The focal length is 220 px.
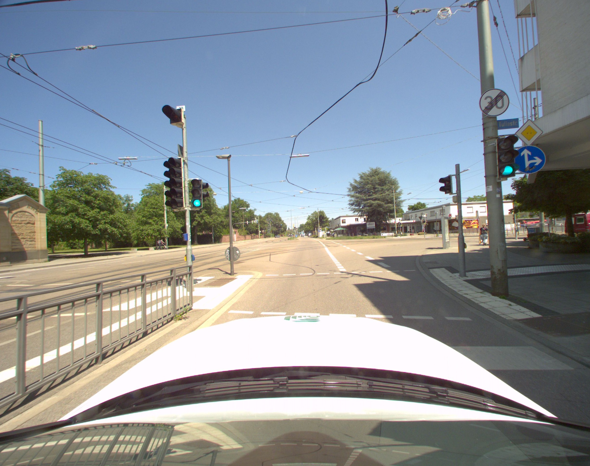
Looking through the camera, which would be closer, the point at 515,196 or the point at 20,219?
the point at 515,196

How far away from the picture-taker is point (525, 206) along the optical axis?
11309 mm

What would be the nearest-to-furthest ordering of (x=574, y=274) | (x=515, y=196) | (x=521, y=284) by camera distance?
1. (x=521, y=284)
2. (x=574, y=274)
3. (x=515, y=196)

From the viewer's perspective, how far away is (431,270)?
315 inches

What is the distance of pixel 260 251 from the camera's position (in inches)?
817

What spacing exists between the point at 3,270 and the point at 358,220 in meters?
70.5

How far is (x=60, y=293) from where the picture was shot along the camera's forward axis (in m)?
6.68

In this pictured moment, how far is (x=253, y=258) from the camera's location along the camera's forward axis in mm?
14471

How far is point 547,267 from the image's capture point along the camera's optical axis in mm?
6880

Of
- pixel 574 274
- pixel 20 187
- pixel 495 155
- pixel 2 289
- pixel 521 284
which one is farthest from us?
pixel 20 187

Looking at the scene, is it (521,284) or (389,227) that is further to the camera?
(389,227)

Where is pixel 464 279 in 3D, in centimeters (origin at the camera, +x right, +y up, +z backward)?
(478, -137, -639)

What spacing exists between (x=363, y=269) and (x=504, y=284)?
422cm

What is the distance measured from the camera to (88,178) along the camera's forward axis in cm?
2394

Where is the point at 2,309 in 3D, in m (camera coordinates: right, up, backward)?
(-7.19, -1.85, -5.34)

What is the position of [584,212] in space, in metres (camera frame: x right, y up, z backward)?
(19.70, 1.29, -15.21)

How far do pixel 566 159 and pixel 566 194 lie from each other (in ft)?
19.0

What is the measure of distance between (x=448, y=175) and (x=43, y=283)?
15.4 metres

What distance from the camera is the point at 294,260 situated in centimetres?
1294

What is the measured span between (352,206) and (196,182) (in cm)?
5973

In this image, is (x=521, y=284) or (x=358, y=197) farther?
(x=358, y=197)

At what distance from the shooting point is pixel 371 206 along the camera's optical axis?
61.1 meters

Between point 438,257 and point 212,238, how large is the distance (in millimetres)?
51813
